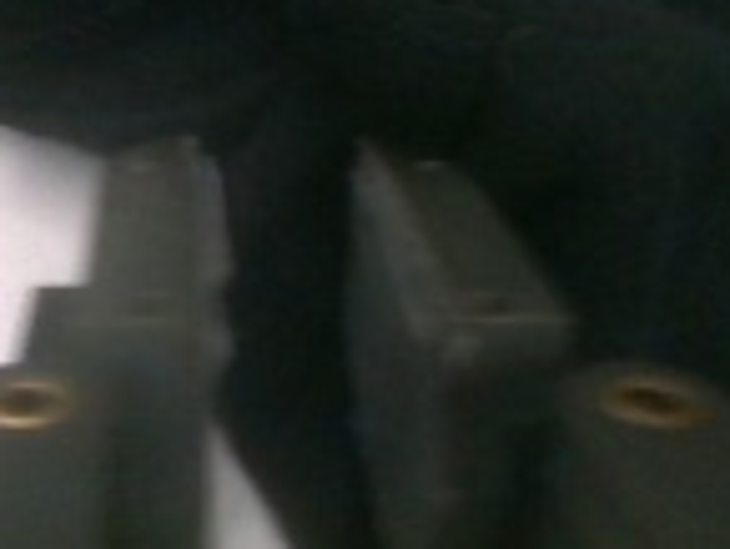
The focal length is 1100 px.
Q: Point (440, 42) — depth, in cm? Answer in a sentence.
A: Along the camera's viewing axis, point (440, 42) is 10.0 cm out.
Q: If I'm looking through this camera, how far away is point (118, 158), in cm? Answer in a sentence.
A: Along the camera's viewing axis, point (118, 158) is 10.4 cm out.
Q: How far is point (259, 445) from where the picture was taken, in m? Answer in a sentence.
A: Relative to the camera, point (259, 445) sits at a depth of 0.097 m.
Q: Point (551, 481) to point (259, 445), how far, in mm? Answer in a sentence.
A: Going straight from point (551, 481) to point (259, 445) covers 32 mm.
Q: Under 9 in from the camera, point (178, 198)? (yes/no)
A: Yes
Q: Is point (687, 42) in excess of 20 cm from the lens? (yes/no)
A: No
